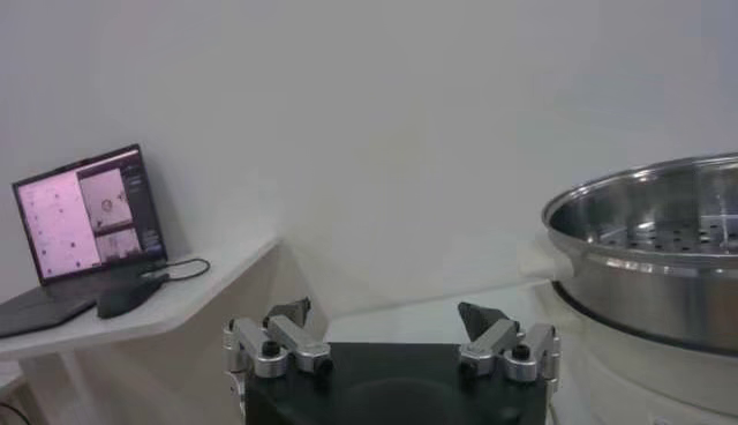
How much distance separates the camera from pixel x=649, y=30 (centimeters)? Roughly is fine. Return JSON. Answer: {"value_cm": 61}
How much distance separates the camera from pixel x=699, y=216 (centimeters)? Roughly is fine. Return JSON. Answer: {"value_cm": 45}
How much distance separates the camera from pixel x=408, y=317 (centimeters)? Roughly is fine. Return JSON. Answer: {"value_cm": 73}
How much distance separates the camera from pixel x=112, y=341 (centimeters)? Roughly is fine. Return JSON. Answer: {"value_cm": 49}
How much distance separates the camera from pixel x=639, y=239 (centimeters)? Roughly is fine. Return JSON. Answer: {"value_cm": 45}
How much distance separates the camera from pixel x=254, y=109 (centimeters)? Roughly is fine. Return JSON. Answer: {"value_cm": 76}
